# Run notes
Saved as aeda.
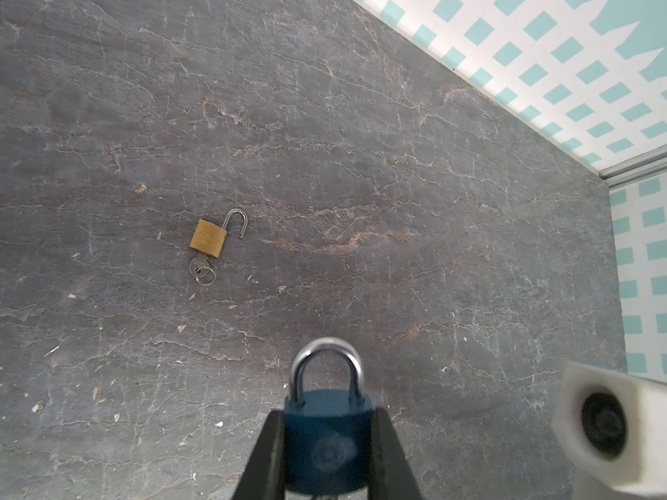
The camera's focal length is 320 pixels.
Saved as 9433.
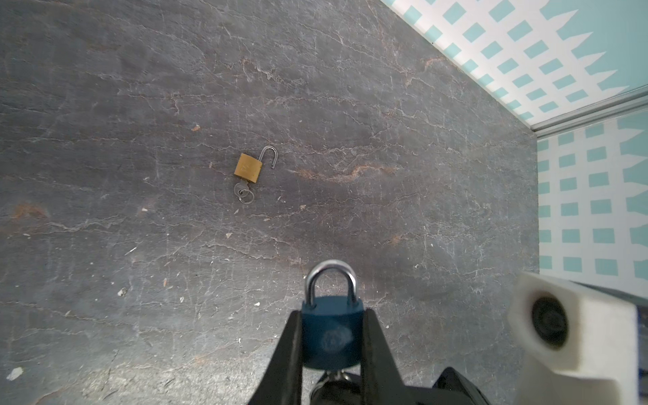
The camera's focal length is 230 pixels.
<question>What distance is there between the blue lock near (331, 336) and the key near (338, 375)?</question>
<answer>0.8 inches</answer>
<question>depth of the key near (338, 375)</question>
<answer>2.4 inches</answer>
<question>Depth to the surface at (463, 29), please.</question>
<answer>17.9 inches</answer>
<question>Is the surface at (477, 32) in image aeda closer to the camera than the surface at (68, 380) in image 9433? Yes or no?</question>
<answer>no</answer>
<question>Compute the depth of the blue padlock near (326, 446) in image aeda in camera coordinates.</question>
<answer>3.2 inches</answer>
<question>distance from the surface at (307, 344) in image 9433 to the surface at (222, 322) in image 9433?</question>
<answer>7.5 inches</answer>
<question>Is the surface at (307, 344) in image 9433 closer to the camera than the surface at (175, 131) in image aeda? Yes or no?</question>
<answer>yes</answer>
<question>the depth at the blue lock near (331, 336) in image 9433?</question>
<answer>3.2 inches</answer>
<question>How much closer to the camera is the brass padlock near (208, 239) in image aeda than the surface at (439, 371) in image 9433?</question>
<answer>2.9 inches</answer>
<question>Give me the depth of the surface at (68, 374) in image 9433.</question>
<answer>7.0 inches</answer>
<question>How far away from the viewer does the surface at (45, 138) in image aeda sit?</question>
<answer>9.3 inches</answer>
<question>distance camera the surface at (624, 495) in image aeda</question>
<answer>4.2 inches</answer>
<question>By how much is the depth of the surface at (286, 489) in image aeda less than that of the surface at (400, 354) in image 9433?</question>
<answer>9.1 inches</answer>
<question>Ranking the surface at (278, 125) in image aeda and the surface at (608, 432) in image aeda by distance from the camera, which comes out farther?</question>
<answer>the surface at (278, 125) in image aeda</answer>
